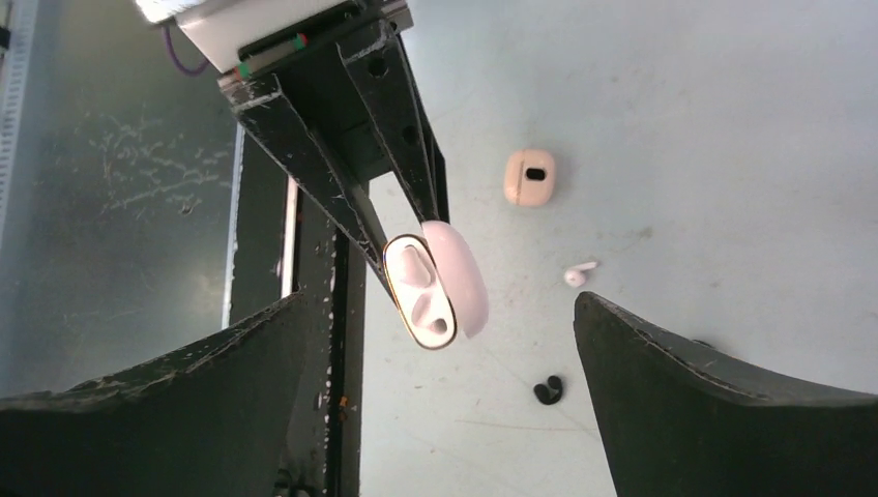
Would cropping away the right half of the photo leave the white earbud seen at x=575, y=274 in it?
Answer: no
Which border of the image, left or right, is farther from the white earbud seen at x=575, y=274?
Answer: left
